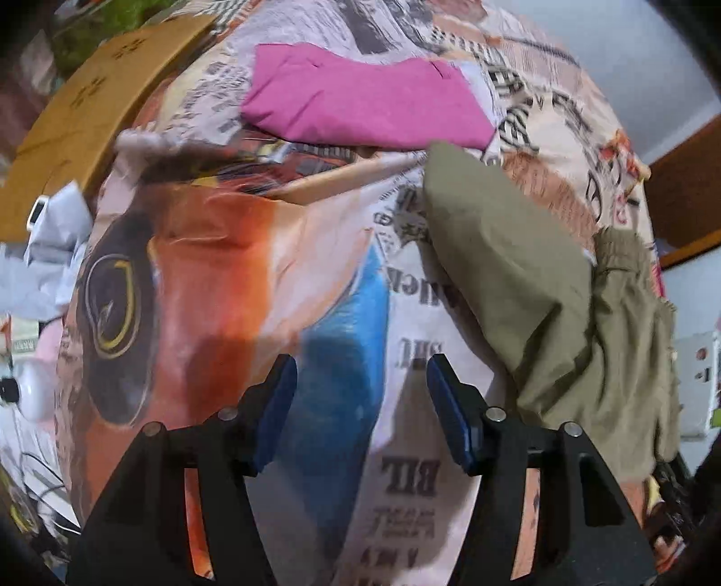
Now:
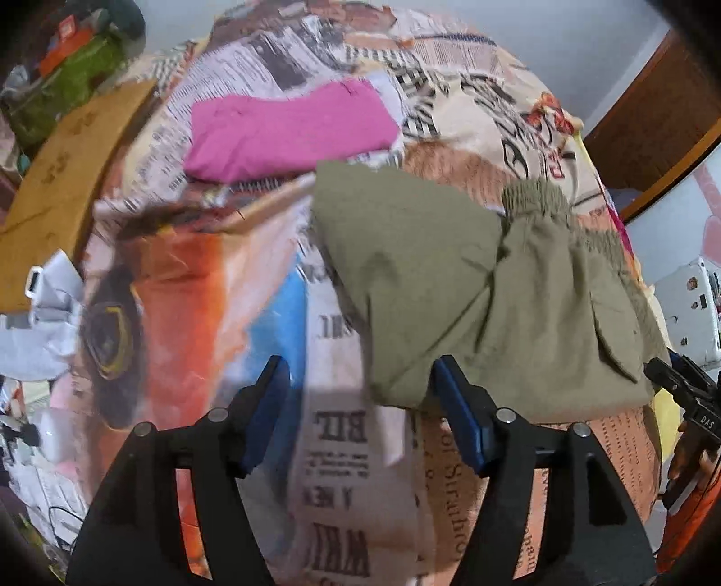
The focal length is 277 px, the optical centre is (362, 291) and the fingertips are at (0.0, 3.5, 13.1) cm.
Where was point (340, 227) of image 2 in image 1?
[456, 224]
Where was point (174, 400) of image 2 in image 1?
[192, 400]
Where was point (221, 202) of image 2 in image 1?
[281, 160]
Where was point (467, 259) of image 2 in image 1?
[570, 305]
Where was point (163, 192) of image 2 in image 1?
[211, 132]
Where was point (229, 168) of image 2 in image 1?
[295, 124]
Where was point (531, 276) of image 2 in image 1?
[622, 340]
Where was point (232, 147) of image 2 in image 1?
[302, 101]
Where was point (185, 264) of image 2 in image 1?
[223, 227]
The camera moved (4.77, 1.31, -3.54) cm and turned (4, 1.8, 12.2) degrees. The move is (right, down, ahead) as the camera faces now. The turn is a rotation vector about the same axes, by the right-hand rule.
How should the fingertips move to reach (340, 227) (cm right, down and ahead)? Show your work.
Same point in image 1: (456, 224)
Lens distortion: small
Without the rotation = (456, 224) rotated by (-4, -1.8, -12.2) degrees = (431, 228)
Disparity in x = 431 - 340 = 91 px
Pixels from centre = 431 - 362 = 69 px
Depth = (focal length * move right - pixels from centre * move ahead) / disparity = (277 * 4.77 - 69 * (-3.54)) / 91 = (1321.29 - (-244.26)) / 91 = 1565.55 / 91 = 17.2 cm
Right of the camera = (x - centre x) * depth / focal length = (340 - 362) * 17.2 / 277 = -1.4 cm
Down from the camera = (y - centre y) * depth / focal length = (227 - 291) * 17.2 / 277 = -4.0 cm
From the fingertips = (right, down, depth) - fingertips = (-1.4, -4.0, 17.2) - (0.0, 3.5, 13.1) = (-1.4, -7.5, 4.1) cm
Between the fingers? no
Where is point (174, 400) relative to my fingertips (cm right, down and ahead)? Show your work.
Same point in image 1: (192, 400)
Lens distortion: significant, but it mostly cancels in the depth
Without the rotation = (192, 400) rotated by (-4, -1.8, -12.2) degrees = (204, 462)
Disparity in y = 462 - 400 = 62 px
Pixels from centre = 462 - 291 = 171 px
Depth = (focal length * move down - pixels from centre * move ahead) / disparity = (277 * 1.31 - 171 * (-3.54)) / 62 = (362.87 - (-605.34)) / 62 = 968.21 / 62 = 15.6 cm
Right of the camera: about -13.7 cm
Down from the camera: about 7.9 cm
From the fingertips = (right, down, depth) - fingertips = (-13.7, 7.9, 15.6) - (0.0, 3.5, 13.1) = (-13.7, 4.4, 2.5) cm
Between the fingers? no
